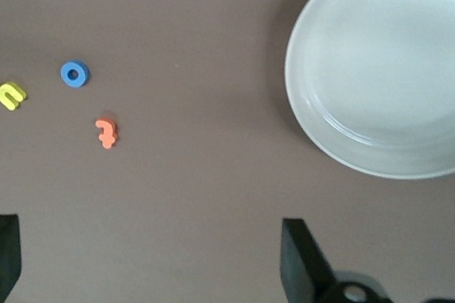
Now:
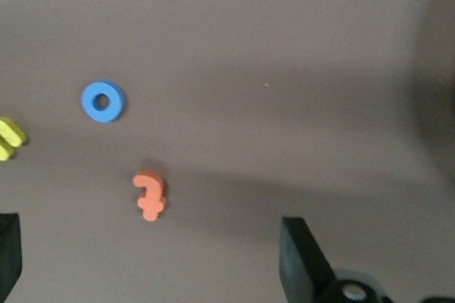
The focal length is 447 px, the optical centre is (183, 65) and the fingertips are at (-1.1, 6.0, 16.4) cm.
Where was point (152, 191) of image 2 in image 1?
[107, 130]
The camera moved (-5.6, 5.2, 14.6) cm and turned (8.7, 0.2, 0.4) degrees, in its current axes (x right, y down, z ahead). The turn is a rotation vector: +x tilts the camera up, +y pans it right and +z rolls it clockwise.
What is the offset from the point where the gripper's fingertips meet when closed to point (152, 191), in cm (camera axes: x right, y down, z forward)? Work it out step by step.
Match in image 1: (107, 130)
Lens distortion: small
With the camera's turn undone = (107, 130) rotated by (-8.7, -0.2, -0.4) degrees = (103, 202)
Parallax in x = 103 - 152 = -49 px
Pixels from centre = 103 - 183 = -80 px
Depth = (focal length * move right - pixels from centre * move ahead) / parallax = (447 * (-5.6) - (-80) * 14.6) / (-49) = (-2503.2 - (-1168)) / (-49) = -1335.2 / (-49) = 27.2 cm
Right of the camera = (x - centre x) * depth / focal length = (152 - 183) * 27.2 / 447 = -1.9 cm
Down from the camera = (y - centre y) * depth / focal length = (191 - 65) * 27.2 / 447 = 7.7 cm
From the fingertips = (right, down, depth) - fingertips = (-1.9, 7.7, 27.2) - (-1.1, 6.0, 16.4) = (-0.8, 1.7, 10.8) cm
Would closing now pinch that exact spot? no
